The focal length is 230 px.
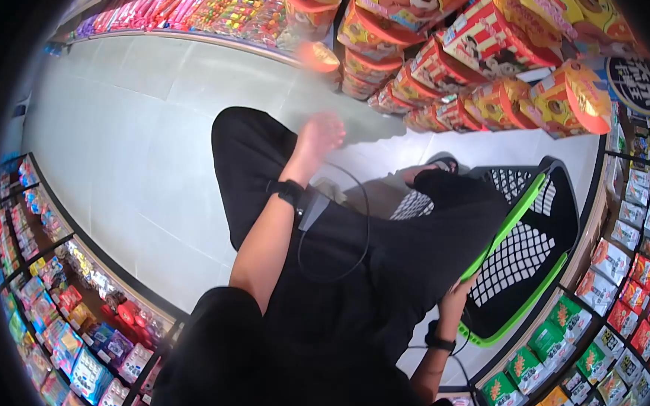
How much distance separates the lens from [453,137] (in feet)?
2.886

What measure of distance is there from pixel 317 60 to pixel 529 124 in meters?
0.510

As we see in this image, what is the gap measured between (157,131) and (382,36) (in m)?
1.189

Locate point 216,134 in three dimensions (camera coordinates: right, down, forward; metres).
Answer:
(-0.217, -0.137, 0.404)

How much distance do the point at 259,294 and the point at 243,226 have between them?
12.8cm

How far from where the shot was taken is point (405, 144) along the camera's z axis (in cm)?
88.6

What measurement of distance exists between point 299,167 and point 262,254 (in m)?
0.148

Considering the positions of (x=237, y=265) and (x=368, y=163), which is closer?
(x=237, y=265)

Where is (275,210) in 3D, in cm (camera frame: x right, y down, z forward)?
(-7.4, 1.1, 33.6)

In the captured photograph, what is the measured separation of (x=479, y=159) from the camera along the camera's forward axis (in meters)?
0.890

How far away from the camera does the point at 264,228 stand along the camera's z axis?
0.325 m

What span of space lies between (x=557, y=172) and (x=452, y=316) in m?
0.573

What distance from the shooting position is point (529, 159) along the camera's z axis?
88.1 cm

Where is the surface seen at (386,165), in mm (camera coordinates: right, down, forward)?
(247, -155, 897)

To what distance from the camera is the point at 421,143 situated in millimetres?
892

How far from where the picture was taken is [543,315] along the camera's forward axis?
0.986 metres

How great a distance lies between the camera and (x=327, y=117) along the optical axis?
43.1cm

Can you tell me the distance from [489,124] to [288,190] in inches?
14.88

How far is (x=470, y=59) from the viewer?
0.195 meters
